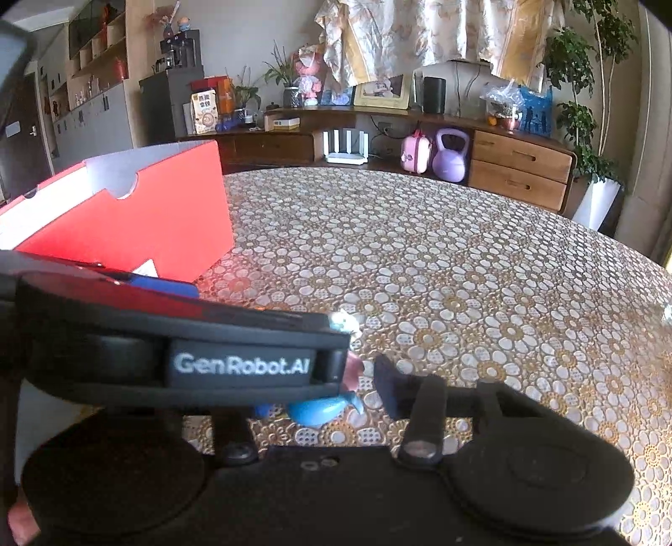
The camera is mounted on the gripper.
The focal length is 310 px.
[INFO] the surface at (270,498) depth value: 4.5 centimeters
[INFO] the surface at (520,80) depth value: 110.8 centimeters
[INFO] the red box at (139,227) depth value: 18.9 centimeters
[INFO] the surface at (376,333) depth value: 20.8 centimeters
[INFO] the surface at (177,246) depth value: 23.0 centimeters
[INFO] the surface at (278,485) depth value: 4.8 centimeters
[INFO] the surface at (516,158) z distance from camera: 118.8 centimeters
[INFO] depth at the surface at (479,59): 111.4 centimeters
